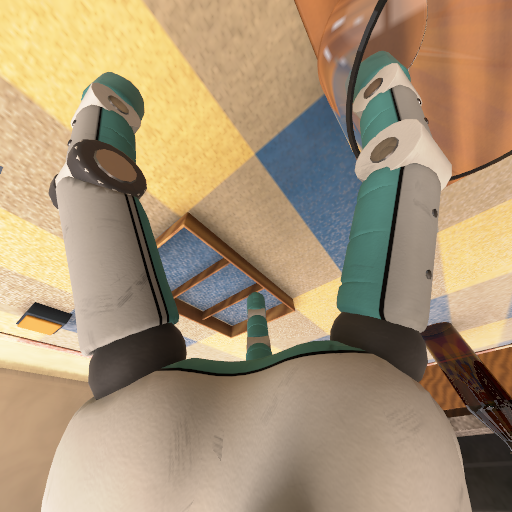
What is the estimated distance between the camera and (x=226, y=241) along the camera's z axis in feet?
0.791

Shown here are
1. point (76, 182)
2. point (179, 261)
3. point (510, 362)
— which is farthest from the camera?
point (510, 362)

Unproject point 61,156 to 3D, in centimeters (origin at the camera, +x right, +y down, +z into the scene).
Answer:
(-16.4, -8.4, 16.7)

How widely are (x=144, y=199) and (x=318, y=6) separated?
192 millimetres

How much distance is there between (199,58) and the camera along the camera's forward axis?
0.434 ft

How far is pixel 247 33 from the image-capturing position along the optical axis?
12.6 cm

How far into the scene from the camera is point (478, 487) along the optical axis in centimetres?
133.9

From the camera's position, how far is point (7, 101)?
14.1 cm

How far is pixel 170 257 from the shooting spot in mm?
254

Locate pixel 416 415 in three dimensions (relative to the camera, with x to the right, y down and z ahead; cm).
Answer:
(2.3, 2.3, 2.9)

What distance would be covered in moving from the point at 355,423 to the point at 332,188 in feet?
0.681

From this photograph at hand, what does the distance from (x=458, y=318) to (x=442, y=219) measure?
33.0cm

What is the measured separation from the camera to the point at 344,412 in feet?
0.090

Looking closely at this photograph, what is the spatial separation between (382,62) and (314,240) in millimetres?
186

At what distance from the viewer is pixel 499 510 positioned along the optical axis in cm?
125.4

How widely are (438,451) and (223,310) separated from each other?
0.337 metres

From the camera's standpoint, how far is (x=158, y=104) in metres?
0.148

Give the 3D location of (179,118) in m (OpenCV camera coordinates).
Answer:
(-0.059, -0.106, 0.154)

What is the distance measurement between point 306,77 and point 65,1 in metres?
0.148

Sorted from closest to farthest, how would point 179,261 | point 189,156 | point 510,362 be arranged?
point 189,156 → point 179,261 → point 510,362

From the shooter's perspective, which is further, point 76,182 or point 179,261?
point 179,261

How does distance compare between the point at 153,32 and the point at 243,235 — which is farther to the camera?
the point at 243,235

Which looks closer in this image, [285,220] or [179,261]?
[285,220]
